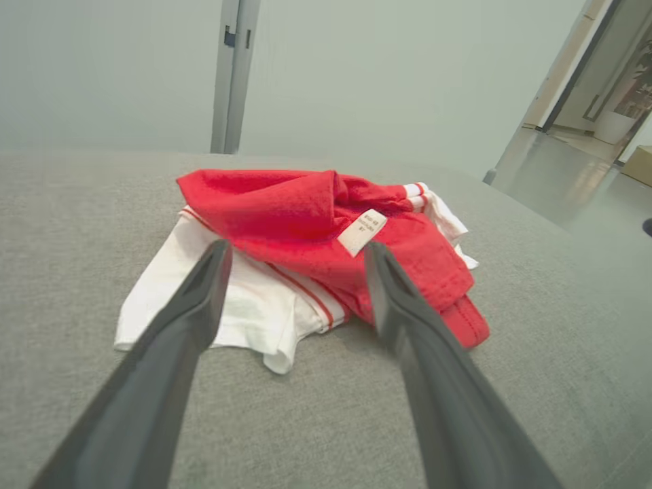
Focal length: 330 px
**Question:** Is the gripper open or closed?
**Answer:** It is open.

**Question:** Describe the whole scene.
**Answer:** A crumpled red and white piece of fabric with a small white label lies on a grey surface, in front of two dark gripper fingers. Behind it are pale panels with a metal upright between them. On the right, a shiny floor leads toward an opening in the background.

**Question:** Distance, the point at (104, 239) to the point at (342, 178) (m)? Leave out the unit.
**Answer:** 0.188

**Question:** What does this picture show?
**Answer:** It shows a robot gripper's view of a rumpled red and white cloth item lying on a grey surface.

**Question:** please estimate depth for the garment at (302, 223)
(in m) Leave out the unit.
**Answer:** 0.220

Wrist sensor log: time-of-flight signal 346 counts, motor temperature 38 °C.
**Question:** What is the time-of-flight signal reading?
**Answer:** 346 counts

